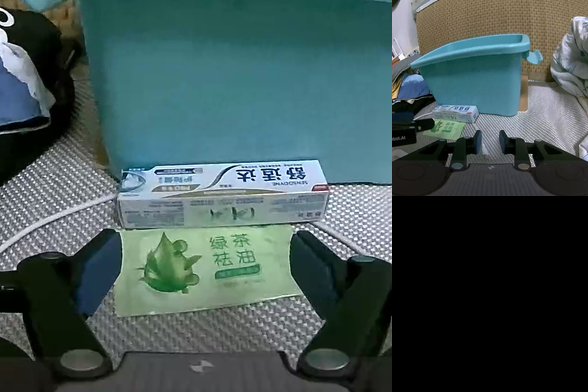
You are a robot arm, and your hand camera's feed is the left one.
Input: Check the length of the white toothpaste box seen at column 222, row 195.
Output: 0.120 m.
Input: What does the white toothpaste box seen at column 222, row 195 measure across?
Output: 0.037 m.
